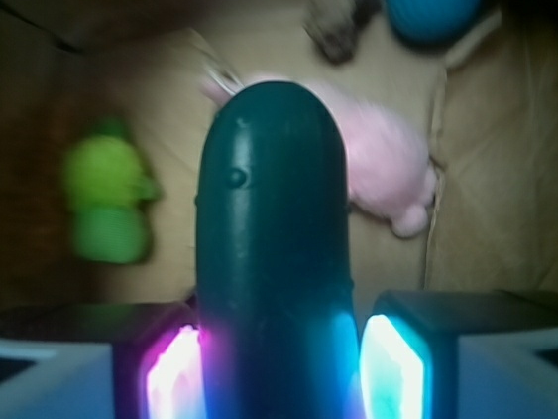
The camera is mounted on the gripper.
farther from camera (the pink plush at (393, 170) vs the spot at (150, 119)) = The spot at (150, 119)
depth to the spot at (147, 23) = 172 mm
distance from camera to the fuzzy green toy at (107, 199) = 153 mm
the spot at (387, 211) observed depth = 138 mm
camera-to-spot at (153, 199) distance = 176 mm
